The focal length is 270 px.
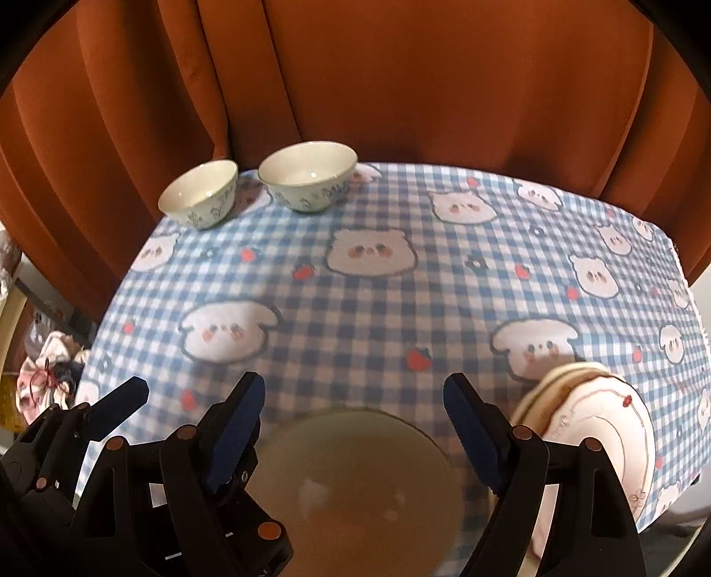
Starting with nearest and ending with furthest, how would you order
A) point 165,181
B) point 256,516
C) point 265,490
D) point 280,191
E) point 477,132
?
1. point 256,516
2. point 265,490
3. point 280,191
4. point 477,132
5. point 165,181

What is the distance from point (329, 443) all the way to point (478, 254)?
272mm

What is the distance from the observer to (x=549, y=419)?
0.150 meters

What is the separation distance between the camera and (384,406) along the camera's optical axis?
0.708 feet

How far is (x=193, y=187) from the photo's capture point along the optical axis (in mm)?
342

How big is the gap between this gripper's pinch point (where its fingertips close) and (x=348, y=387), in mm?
103

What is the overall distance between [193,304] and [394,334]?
0.228 meters

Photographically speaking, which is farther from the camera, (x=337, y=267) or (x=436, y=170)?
(x=436, y=170)

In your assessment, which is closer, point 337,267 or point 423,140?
point 337,267

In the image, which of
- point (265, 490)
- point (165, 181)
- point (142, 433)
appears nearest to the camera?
point (265, 490)

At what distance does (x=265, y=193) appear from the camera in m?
0.392

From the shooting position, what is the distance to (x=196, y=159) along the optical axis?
453mm

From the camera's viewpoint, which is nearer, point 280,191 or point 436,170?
point 280,191

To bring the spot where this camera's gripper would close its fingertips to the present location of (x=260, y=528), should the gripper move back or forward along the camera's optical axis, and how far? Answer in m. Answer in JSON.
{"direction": "back", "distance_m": 0.074}

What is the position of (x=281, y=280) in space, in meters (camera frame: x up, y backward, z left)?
(0.026, -0.293, 0.079)

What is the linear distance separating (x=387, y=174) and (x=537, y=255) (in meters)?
0.260

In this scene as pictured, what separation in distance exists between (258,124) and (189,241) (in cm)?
21.2

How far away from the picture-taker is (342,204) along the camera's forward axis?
36.1cm

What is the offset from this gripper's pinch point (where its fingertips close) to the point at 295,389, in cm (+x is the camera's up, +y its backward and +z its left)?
(-3.8, -9.7, 5.2)

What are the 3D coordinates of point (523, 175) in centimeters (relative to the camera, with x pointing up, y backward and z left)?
(23.9, -39.6, -31.6)

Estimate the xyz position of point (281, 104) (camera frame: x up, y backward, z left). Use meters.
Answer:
(0.297, -0.319, 0.107)

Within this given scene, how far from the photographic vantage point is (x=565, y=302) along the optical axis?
26.1 centimetres

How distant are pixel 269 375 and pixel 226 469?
0.170 meters

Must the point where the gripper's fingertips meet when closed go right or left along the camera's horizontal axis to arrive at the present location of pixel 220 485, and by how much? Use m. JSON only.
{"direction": "left", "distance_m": 0.041}

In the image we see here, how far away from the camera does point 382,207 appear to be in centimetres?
35.5

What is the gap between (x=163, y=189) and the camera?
414 millimetres

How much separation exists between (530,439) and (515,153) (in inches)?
19.11
